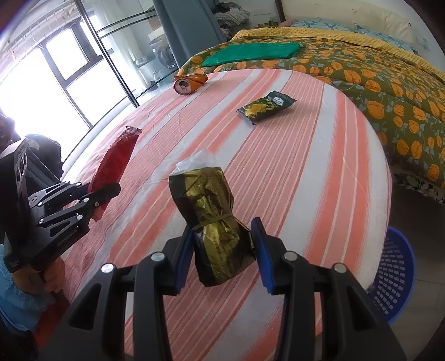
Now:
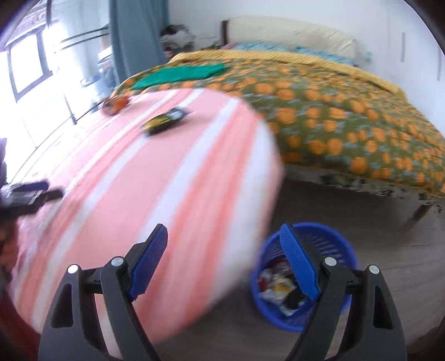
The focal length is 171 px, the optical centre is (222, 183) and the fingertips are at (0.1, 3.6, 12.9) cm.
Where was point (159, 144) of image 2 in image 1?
[270, 136]
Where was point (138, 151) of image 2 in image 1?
[245, 142]
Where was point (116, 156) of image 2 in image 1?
[214, 145]
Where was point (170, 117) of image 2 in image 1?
[273, 104]
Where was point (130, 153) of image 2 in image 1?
[233, 142]
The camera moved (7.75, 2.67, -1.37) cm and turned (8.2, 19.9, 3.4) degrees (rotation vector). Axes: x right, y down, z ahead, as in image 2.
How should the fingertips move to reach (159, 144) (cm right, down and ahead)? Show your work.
Same point in image 1: (270, 136)
Lens distortion: too large to triangulate
Depth ≈ 24.3 cm
Right of the camera ≈ -9.5 cm
Down from the camera ≈ -6.0 cm
Offset = (right, down, depth) − fingertips = (-9.5, -6.0, 24.3) − (0.1, 3.6, 12.9) = (-9.6, -9.6, 11.4) cm
Between the fingers? no
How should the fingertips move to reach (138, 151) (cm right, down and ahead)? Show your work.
Same point in image 1: (245, 142)
Lens distortion: too large to triangulate
Depth ≈ 23.6 cm
Right of the camera ≈ -12.9 cm
Down from the camera ≈ -4.9 cm
Offset = (right, down, depth) − fingertips = (-12.9, -4.9, 23.6) − (0.1, 3.6, 12.9) = (-13.0, -8.5, 10.7) cm
Between the fingers? no
